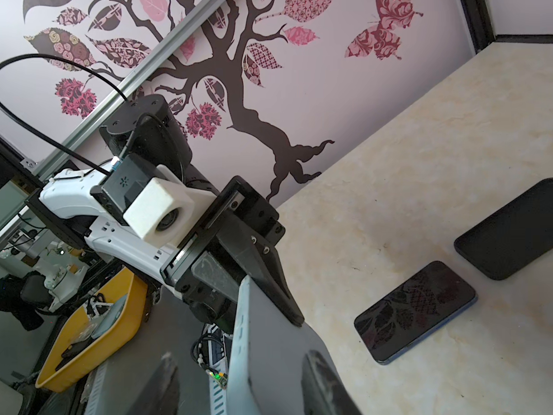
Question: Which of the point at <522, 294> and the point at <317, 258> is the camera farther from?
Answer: point at <317, 258>

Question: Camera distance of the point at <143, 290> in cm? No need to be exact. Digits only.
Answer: 83

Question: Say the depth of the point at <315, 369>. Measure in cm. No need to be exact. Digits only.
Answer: 9

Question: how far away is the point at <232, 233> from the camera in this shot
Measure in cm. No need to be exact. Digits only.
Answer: 22

